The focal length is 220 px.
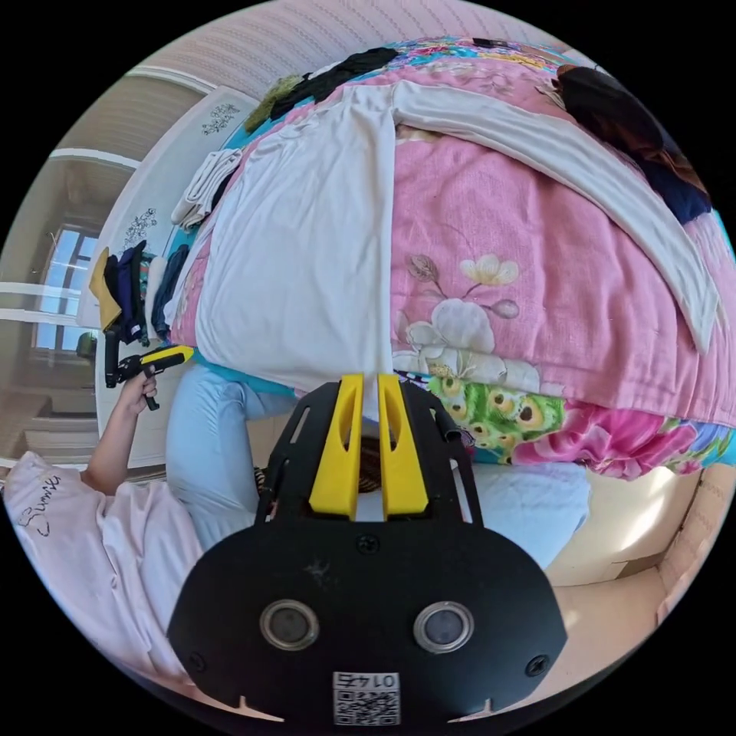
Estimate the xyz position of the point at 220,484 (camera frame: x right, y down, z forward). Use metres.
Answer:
(-0.307, 0.232, 0.365)

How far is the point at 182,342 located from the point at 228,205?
45.7cm

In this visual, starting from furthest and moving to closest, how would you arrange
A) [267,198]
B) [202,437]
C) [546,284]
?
[202,437], [267,198], [546,284]

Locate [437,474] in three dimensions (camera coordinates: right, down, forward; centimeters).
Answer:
(2.4, 3.3, 6.6)

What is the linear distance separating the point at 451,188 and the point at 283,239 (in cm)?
25.1

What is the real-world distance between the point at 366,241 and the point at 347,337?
0.105 m

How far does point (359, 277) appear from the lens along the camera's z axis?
0.207m

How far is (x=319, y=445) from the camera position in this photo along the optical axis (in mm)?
77

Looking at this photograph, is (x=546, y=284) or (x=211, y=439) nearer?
(x=546, y=284)

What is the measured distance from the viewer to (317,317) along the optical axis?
24.1 centimetres

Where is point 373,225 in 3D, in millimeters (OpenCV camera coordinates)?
(9, -159, 198)

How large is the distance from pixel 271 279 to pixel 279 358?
12.3 cm

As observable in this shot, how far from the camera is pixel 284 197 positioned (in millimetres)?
306

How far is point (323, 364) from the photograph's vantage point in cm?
24.8

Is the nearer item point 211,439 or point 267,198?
point 267,198

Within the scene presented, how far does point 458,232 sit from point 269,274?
271 millimetres

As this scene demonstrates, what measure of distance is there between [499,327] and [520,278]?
0.154ft

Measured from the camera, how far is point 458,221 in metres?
0.161

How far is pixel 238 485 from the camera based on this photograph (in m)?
0.395

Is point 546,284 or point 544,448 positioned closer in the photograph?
point 546,284

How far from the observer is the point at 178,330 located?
1.907ft

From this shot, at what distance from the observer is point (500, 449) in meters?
0.209

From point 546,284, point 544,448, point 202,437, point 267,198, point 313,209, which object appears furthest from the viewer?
point 202,437
